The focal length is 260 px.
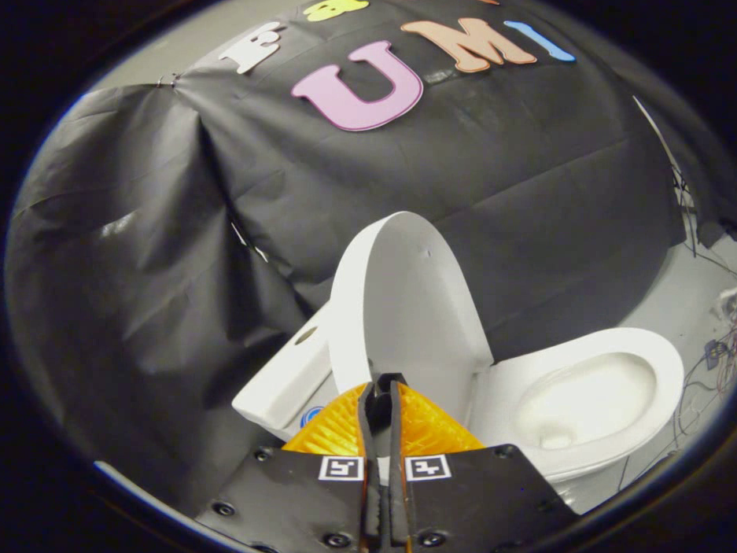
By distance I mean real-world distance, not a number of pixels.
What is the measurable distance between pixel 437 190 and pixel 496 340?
1.608 feet

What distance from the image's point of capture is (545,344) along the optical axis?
0.621 meters

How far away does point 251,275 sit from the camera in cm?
57.8

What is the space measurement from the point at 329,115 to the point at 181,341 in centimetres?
65.8

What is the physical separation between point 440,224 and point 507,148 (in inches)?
11.15

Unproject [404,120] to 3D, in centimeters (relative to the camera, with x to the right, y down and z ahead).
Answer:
(7.6, -42.5, 50.2)

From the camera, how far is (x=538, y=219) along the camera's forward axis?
51.5 centimetres

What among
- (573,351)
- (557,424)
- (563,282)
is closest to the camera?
(557,424)

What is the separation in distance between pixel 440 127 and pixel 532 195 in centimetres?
28.9

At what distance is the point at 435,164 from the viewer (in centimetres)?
53.0

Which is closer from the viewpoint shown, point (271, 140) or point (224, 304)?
point (224, 304)

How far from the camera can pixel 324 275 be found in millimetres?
667

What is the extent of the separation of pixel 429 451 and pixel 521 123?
0.716m

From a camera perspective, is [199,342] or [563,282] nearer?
[199,342]

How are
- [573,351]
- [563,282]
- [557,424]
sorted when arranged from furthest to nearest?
[563,282] → [573,351] → [557,424]

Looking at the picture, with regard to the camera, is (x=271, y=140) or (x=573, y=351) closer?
(x=573, y=351)

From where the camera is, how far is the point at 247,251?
614 mm

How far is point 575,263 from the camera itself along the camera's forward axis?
20.70 inches

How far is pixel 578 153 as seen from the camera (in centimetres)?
42.2

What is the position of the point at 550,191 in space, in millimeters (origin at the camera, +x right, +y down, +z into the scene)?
(438, -247, 482)

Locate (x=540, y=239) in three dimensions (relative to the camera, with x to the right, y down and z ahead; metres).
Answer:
(0.422, -0.111, 0.531)

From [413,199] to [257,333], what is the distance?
18.81 inches

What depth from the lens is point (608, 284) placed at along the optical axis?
51.8cm
